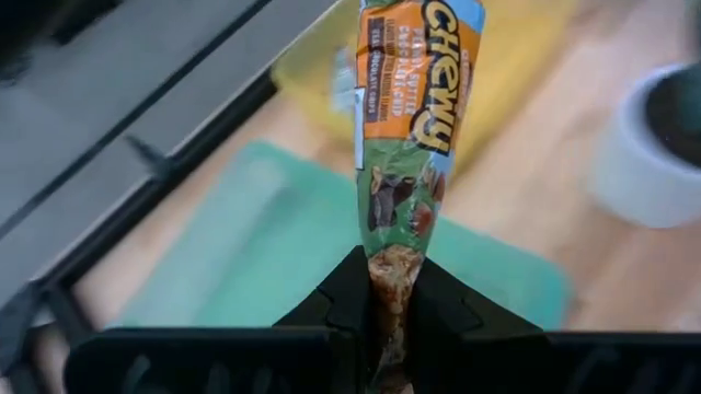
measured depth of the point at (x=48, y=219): 149.1 cm.
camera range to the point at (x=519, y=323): 6.2 cm.
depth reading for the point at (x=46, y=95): 182.1 cm.
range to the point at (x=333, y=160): 35.3 cm.
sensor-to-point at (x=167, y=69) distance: 172.8 cm.
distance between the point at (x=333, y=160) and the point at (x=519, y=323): 30.1 cm.
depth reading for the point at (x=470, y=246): 29.1 cm.
